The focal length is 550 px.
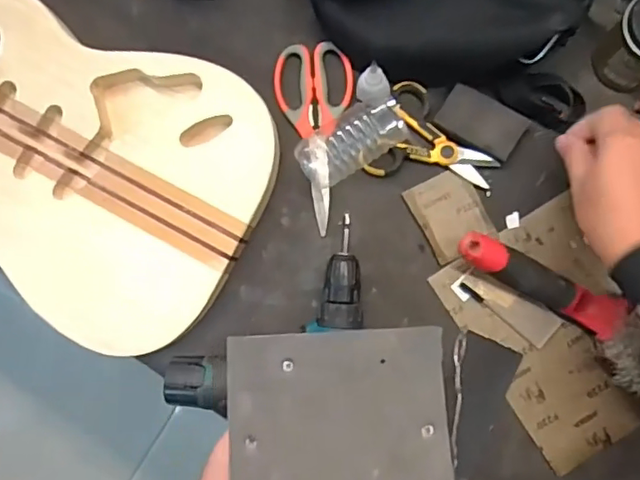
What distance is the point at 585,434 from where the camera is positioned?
0.543 metres

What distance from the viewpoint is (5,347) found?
1364 mm

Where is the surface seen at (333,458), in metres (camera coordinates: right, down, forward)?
(0.007, 0.110, 0.277)

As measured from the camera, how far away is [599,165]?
17.67 inches

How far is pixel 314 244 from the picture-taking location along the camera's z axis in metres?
0.587

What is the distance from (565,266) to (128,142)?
1.552 ft

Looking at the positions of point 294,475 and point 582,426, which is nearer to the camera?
point 294,475

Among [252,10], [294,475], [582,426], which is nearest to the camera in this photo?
[294,475]

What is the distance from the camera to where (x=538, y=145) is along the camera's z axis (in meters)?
0.569

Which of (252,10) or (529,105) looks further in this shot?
(252,10)

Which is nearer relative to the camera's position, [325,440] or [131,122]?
[325,440]

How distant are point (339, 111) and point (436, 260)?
18.8 cm

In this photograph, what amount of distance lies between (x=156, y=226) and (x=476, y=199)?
1.088 feet

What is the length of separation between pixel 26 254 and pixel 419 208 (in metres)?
0.410

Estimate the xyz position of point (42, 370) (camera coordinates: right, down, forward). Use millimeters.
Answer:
(-668, 314, 1339)

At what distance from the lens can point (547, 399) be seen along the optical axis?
1.810ft

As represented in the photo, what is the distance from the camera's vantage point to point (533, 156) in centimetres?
56.8

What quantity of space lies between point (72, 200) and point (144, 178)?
0.081m

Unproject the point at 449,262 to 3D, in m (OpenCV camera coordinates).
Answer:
(0.134, 0.023, 0.569)

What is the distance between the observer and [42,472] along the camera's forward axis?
4.359 feet

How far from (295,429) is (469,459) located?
13.34 inches

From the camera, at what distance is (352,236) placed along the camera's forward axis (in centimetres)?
58.0

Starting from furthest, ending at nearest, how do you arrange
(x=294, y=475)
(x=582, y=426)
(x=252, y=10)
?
(x=252, y=10) → (x=582, y=426) → (x=294, y=475)
